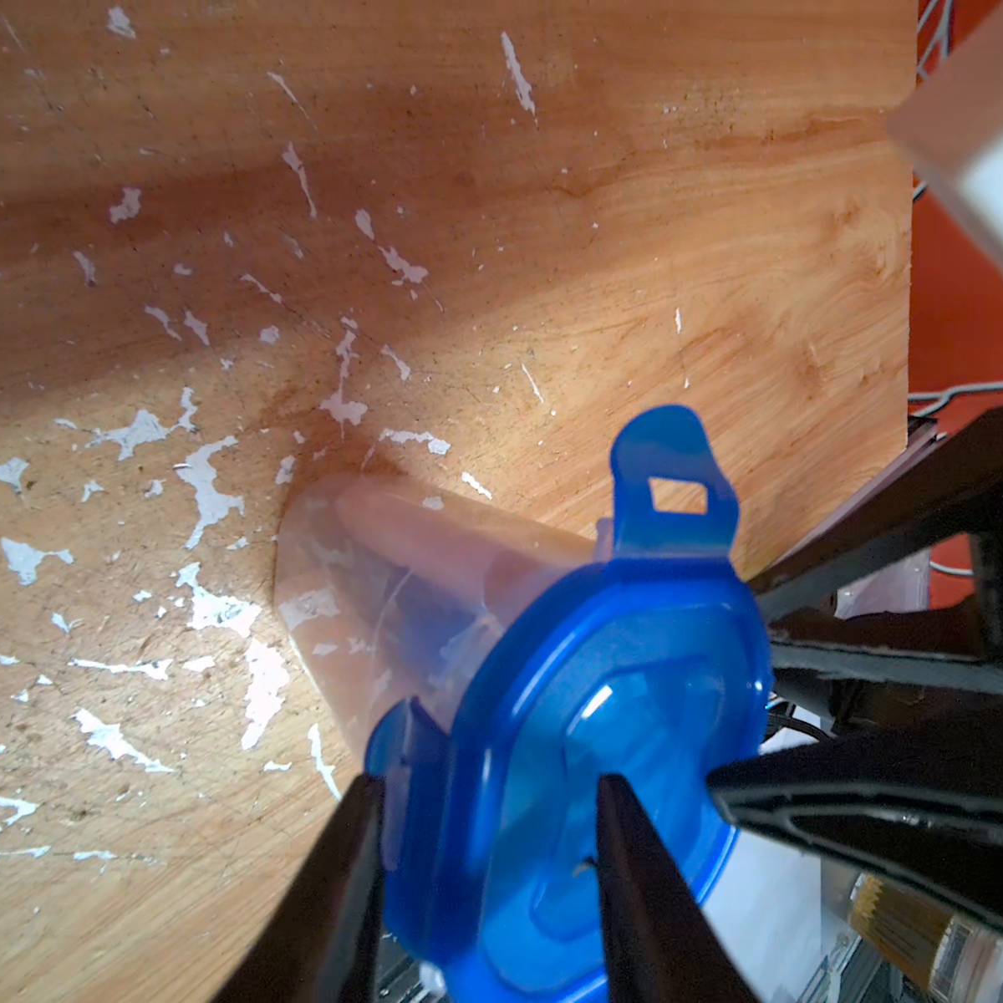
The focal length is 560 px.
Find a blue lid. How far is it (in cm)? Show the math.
Location: (622, 680)
Edge pixels: (420, 957), (736, 576)
Apparent span = sqrt((736 - 420)^2 + (957 - 576)^2) = 495 px
True span: about 8.5 cm
Distance from the camera = focal length * true span / apparent span = 560 * 8.5 / 495 = 9.6 cm
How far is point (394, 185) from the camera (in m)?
0.205
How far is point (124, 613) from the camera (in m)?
0.178
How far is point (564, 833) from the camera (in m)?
0.102
